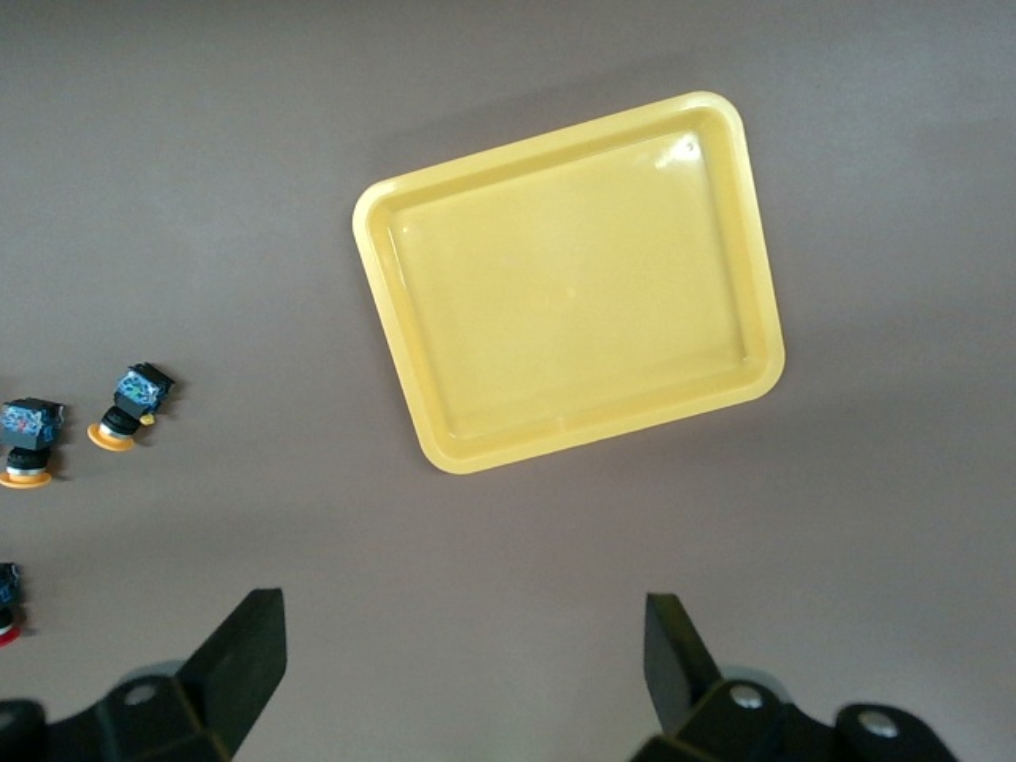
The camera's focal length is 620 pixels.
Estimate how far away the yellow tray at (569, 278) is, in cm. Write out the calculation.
Real span ≈ 33.3 cm
Opposite edges: (387, 337), (763, 235)
Span in the image = sqrt((763 - 387)^2 + (337 - 235)^2) = 390 px
Distance from the camera = focal length * real span / span in the image = 620 * 33.3 / 390 = 52.9 cm
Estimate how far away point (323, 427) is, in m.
0.580
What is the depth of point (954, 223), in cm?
53.7
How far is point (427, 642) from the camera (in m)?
0.623
